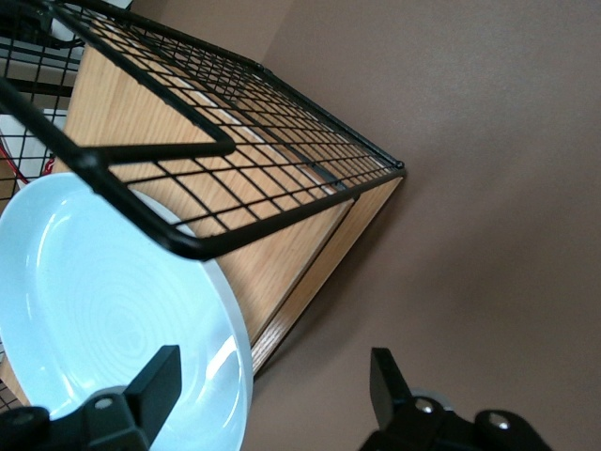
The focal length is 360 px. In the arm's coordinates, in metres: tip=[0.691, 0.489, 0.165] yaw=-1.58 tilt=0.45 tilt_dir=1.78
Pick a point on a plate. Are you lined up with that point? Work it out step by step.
Plate: at (95, 296)
Where the gripper would land: (371, 258)
Gap right in the image ≈ -0.118 m
Gap up in the image ≈ 0.011 m, ignoring height (the point only appears below the landing spot because of the viewpoint)
Image right, in the arm's axes = (cos(yaw), sin(yaw)) = (cos(-1.58), sin(-1.58)) = (-0.009, -1.000)
Image up, in the arm's axes = (-sin(yaw), cos(yaw)) = (1.000, -0.009)
Move = gap right × image right + gap up × image up = -0.118 × (-0.009, -1.000) + 0.011 × (1.000, -0.009) = (0.012, 0.118) m
Goal = tip + move = (0.691, 0.489) + (0.012, 0.118) = (0.703, 0.607) m
Length of the move = √(0.012² + 0.118²) = 0.119 m
Lined up (within 0.02 m)? 0.119 ≥ 0.02, so no
